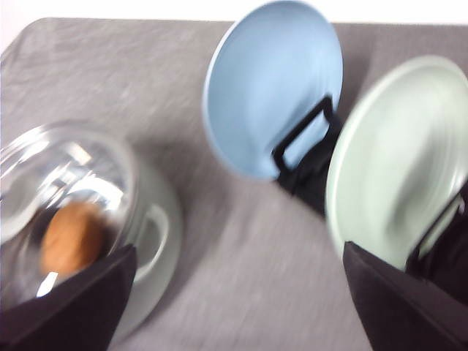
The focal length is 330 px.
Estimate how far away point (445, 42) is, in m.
0.495
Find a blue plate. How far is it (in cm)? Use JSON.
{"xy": [275, 63], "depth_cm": 39.5}
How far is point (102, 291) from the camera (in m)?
0.098
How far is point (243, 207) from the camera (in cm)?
45.0
